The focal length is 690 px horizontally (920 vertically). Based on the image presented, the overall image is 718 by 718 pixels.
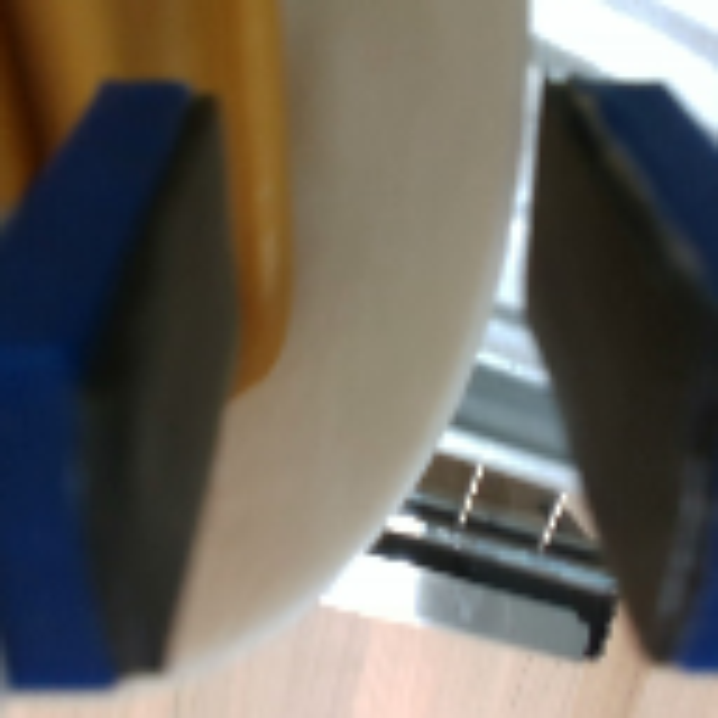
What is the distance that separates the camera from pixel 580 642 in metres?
0.245

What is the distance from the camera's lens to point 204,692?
0.957 feet

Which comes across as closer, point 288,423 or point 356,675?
point 288,423

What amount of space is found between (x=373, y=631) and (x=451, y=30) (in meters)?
0.194

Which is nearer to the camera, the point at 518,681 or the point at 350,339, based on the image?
the point at 350,339

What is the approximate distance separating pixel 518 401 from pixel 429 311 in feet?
0.332

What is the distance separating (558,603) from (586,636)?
0.015m

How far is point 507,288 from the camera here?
9.62 inches

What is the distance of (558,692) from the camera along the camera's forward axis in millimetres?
313

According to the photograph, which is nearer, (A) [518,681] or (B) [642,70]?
(B) [642,70]

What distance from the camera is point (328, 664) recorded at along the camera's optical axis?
295 mm

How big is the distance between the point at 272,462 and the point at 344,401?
23 mm

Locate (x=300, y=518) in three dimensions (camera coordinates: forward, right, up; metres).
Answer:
(0.180, -0.016, -0.031)

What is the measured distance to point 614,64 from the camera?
22.2 cm

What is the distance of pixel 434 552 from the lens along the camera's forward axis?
0.817ft

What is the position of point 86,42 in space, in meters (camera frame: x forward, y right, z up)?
(0.161, -0.063, 0.054)

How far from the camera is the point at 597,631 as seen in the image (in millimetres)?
245
